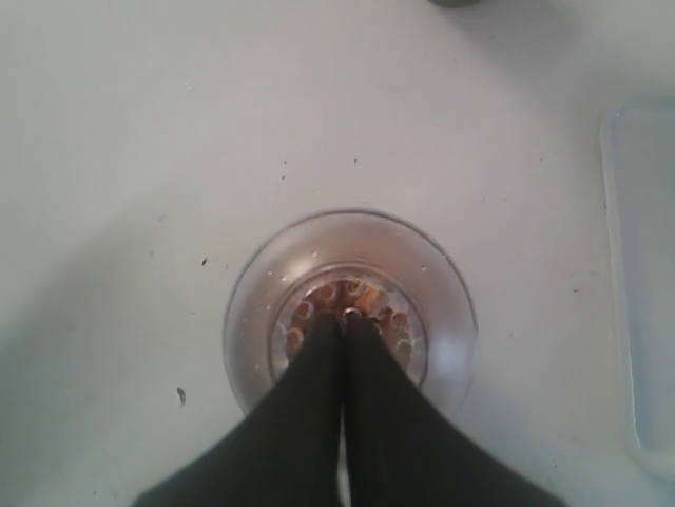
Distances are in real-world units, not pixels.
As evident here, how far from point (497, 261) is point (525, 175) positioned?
0.06 meters

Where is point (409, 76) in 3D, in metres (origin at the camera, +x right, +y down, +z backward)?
(0.049, -0.102, -0.344)

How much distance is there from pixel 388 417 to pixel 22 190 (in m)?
0.34

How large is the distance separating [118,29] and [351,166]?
18.5 centimetres

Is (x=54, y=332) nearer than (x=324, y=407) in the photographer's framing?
No

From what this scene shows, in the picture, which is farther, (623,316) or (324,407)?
(623,316)

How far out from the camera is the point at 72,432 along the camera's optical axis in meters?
0.31

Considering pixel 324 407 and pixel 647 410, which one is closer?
pixel 324 407

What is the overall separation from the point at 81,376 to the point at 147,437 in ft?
0.18

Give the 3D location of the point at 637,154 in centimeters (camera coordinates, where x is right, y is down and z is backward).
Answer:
(19.0, -4.8, -33.1)

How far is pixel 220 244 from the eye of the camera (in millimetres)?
329

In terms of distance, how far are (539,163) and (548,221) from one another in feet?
0.12

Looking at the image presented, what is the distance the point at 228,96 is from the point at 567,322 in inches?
10.14

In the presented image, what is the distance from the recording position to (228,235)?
1.083ft

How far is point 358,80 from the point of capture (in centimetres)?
34.5

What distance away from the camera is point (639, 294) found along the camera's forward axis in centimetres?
31.8

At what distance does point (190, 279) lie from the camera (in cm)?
32.6

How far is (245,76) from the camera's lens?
34.7cm

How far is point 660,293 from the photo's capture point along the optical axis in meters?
0.32

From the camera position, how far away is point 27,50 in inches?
13.94

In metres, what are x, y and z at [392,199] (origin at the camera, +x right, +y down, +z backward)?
(0.036, -0.020, -0.331)
